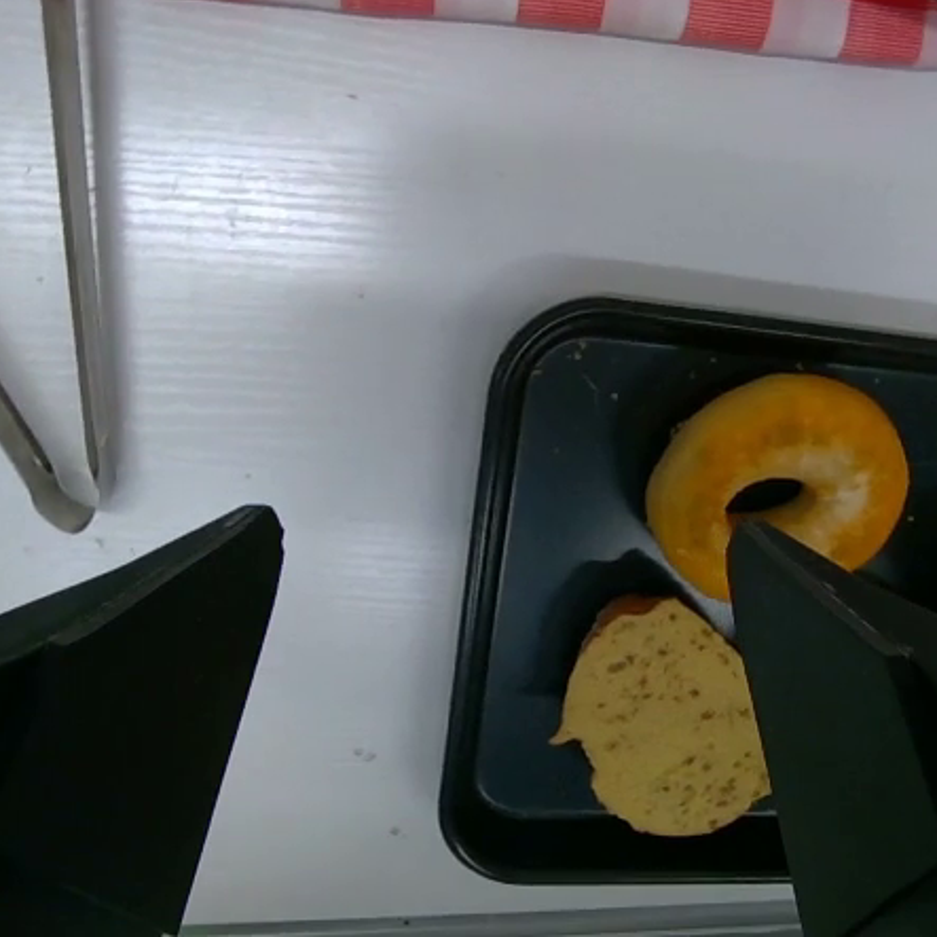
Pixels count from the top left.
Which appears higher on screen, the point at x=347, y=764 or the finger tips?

The finger tips

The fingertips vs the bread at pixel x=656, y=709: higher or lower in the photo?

Higher

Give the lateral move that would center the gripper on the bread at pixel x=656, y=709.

Right 5.4 cm

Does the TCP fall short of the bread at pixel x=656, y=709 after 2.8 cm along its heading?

Yes

